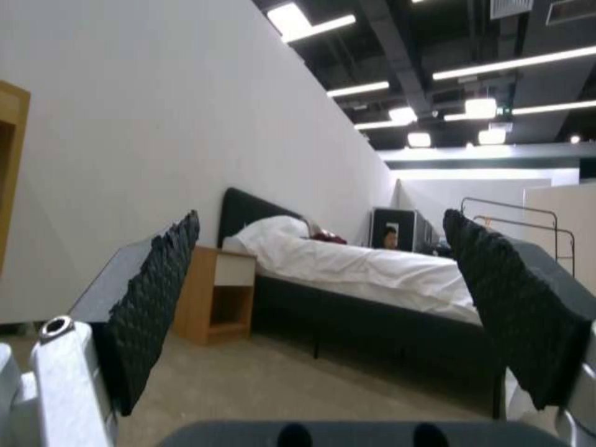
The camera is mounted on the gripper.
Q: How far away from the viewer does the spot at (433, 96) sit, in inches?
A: Roughly 227.9 inches from the viewpoint.
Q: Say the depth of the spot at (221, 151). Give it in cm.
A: Maybe 229.1 centimetres.
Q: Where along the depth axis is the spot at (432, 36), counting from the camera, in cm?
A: Close to 499.0 centimetres.
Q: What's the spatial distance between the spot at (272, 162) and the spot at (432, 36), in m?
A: approx 3.799 metres
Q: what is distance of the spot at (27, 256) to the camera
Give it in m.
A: 1.401 metres from the camera.
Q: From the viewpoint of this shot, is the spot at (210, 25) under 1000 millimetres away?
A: no
